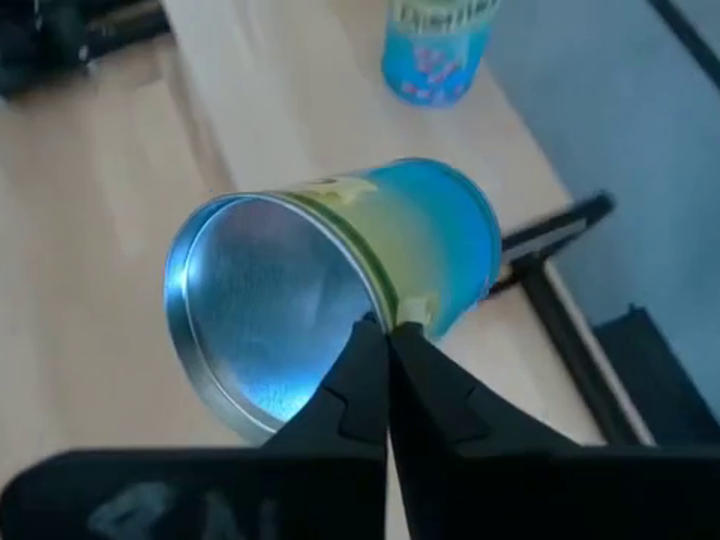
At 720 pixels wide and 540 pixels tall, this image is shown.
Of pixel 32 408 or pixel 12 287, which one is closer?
pixel 32 408

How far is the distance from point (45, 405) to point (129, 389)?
76mm

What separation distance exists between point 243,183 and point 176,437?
9.24 inches

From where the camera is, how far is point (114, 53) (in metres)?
0.520

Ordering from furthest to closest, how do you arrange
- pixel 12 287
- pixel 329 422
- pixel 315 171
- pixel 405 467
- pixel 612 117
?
pixel 612 117, pixel 12 287, pixel 315 171, pixel 405 467, pixel 329 422

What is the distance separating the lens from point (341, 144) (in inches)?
12.86

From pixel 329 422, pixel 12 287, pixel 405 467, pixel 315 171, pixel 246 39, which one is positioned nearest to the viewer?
pixel 329 422

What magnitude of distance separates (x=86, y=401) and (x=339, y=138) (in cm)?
31.8

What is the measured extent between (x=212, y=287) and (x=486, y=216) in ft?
0.316

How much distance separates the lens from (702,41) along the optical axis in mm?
1613

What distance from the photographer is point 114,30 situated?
0.511 meters

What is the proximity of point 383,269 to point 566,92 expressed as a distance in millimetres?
1667

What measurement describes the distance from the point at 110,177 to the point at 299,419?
49.4cm

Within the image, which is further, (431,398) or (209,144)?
(209,144)

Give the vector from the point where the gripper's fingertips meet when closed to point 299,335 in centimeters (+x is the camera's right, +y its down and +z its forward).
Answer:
(-2.0, -0.1, 1.4)

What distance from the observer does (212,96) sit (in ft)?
1.103

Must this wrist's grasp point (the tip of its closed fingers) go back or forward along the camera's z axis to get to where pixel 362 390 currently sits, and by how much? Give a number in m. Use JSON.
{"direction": "back", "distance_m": 0.037}

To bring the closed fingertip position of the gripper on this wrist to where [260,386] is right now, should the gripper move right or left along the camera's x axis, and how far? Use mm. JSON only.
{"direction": "left", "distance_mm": 31}

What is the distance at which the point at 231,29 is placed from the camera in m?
0.354

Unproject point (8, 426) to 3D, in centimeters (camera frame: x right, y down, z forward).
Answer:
(-30.9, 13.8, 40.3)

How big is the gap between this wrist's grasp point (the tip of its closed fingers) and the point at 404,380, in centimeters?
2.8

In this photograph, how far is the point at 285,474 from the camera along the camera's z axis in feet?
0.107

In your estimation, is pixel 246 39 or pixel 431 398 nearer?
pixel 431 398

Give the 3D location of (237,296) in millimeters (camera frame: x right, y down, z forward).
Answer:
(-32, 7, 126)

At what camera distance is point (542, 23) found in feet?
5.326

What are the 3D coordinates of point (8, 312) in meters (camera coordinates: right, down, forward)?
(-0.331, 0.040, 0.432)

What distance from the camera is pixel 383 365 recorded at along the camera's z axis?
0.275 ft
